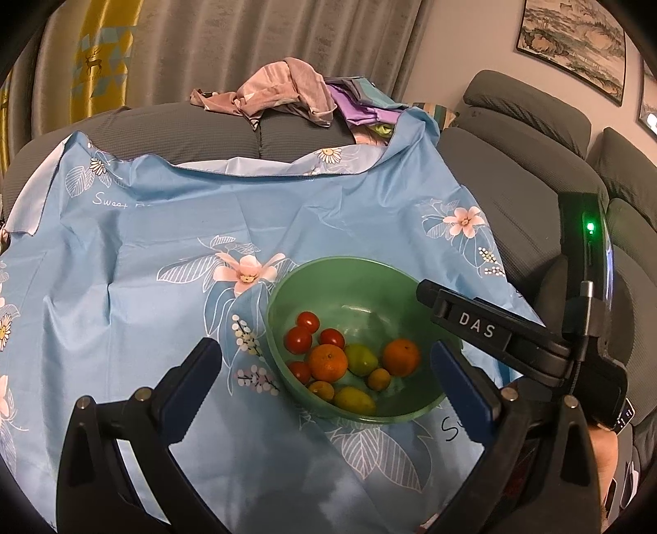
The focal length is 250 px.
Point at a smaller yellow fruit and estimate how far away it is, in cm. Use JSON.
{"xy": [380, 379], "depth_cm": 25.2}
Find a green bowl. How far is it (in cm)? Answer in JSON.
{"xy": [366, 299], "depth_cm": 34.0}
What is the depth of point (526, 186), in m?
0.588
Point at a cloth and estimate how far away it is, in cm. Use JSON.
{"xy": [288, 86], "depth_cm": 49.4}
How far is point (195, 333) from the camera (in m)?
0.261
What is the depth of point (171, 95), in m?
0.631
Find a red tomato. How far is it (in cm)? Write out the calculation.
Location: (297, 341)
Edge pixels: (288, 350), (308, 331)
Size in the image = √((308 - 288)² + (350 - 331)²) = 28 px
True size ≈ 3.1 cm
Depth = focal length × true size / size in the image = 250 × 3.1 / 28 = 27.7 cm
